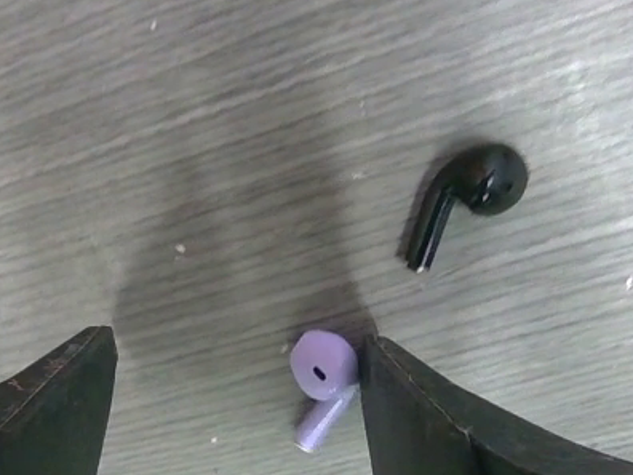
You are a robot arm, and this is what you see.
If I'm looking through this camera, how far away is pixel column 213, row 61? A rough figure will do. Approximately 0.13 metres.
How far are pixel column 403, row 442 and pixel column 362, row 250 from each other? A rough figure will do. Approximately 0.05 metres.
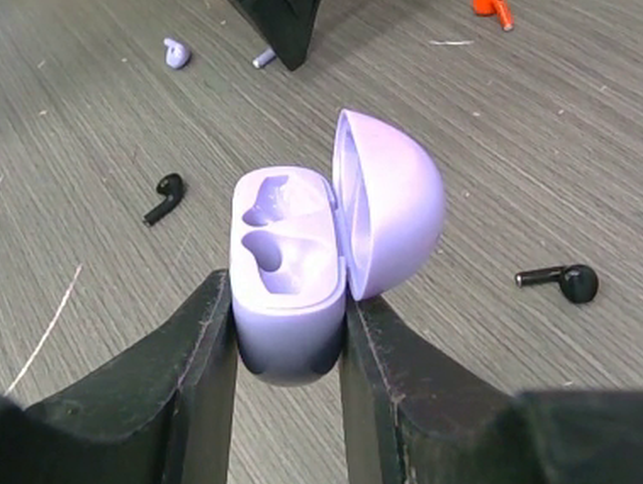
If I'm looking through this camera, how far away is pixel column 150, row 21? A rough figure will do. Approximately 0.47 metres.
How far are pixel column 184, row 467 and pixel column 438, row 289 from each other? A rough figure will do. Approximately 0.23 metres.
